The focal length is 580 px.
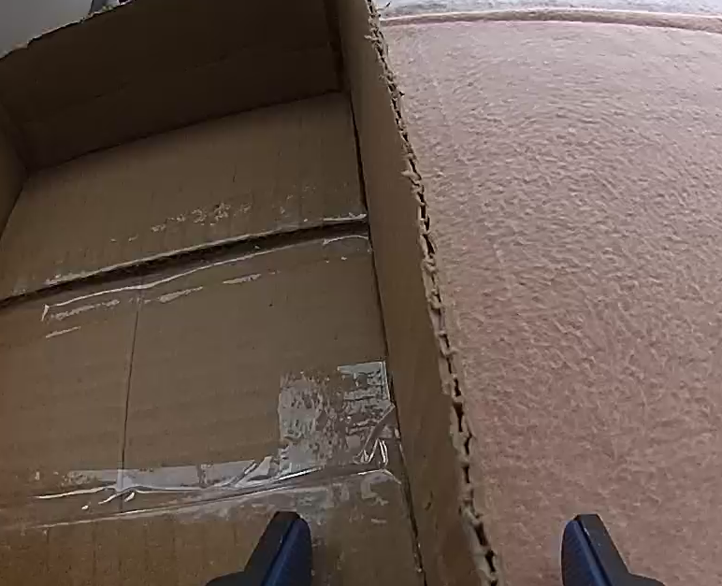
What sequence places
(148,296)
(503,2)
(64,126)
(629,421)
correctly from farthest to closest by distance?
(503,2)
(64,126)
(148,296)
(629,421)

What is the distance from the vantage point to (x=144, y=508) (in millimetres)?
135

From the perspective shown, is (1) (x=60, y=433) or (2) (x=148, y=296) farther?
(2) (x=148, y=296)

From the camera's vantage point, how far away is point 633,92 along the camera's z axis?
0.220 metres

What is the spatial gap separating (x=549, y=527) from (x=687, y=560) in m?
0.036

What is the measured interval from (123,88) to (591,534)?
232mm

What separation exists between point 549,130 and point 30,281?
0.203m

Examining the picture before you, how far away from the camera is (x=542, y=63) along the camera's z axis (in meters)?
0.238

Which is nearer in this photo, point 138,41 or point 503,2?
point 138,41

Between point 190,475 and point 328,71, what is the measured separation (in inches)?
6.39

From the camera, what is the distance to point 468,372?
15.1 centimetres

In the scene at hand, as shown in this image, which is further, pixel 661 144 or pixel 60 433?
pixel 661 144

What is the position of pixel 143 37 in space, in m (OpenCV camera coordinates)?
(-0.089, -0.105, 0.207)

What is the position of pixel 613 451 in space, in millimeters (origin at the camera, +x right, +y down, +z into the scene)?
(63, 39, 131)

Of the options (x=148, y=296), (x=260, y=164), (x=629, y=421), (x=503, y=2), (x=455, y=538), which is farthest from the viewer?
(x=503, y=2)

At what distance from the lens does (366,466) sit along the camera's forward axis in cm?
13.3

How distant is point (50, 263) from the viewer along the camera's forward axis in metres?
0.198

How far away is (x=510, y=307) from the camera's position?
6.35 inches

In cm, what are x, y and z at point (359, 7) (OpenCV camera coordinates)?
(-0.3, -8.6, 16.0)

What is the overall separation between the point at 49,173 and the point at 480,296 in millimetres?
200

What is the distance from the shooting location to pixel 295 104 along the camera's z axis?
0.228m

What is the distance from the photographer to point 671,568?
0.111m

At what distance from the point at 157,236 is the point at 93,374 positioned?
0.177 ft
